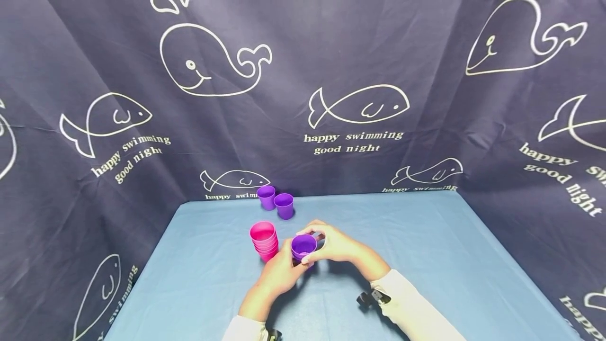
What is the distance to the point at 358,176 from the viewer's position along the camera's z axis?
721mm

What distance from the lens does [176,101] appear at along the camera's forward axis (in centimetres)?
53.2

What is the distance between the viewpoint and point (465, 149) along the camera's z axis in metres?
0.660

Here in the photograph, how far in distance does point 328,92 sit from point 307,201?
1.434ft

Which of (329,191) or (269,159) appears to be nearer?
(269,159)

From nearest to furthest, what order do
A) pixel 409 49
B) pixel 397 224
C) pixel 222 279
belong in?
pixel 409 49, pixel 222 279, pixel 397 224

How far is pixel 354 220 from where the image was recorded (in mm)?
711

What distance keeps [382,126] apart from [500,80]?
296 millimetres

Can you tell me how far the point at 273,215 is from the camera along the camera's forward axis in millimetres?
756

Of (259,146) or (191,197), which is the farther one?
(191,197)

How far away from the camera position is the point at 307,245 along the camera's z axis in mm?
550

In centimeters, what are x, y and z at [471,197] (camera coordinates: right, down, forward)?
(55.7, 9.9, 71.4)

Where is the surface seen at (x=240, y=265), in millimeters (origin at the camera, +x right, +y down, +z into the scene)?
(-158, 293, 615)

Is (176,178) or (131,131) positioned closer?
(131,131)

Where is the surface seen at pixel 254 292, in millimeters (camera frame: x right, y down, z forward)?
(-85, 268, 440)

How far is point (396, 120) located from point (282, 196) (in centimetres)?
39.7

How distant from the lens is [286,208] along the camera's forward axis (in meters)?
0.708

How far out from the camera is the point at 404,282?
438 mm

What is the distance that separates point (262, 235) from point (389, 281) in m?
0.289

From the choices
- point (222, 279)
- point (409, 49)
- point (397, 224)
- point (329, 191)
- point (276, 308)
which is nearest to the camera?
point (409, 49)

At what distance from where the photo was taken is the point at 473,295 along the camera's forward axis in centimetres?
51.2

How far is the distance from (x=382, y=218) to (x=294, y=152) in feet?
1.200

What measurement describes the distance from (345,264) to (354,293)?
77 mm
